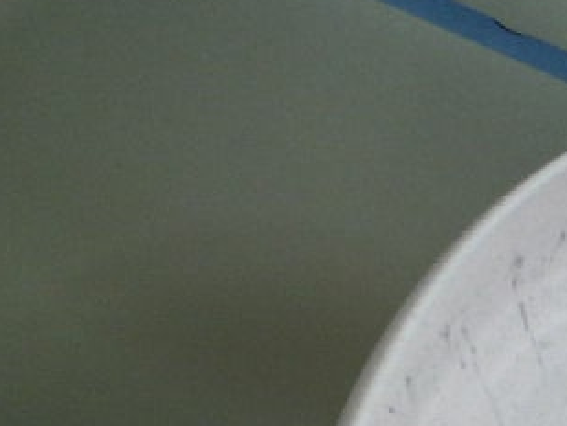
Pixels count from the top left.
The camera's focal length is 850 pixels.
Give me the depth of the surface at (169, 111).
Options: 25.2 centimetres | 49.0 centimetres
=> 25.2 centimetres
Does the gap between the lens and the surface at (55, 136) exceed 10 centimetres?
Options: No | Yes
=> Yes
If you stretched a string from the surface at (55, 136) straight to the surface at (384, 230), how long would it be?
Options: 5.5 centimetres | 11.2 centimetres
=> 11.2 centimetres
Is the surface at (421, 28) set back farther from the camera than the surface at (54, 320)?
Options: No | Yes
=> Yes
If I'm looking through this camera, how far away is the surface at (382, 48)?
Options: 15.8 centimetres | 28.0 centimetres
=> 28.0 centimetres
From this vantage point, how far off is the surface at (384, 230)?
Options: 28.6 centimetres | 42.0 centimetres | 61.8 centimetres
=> 28.6 centimetres
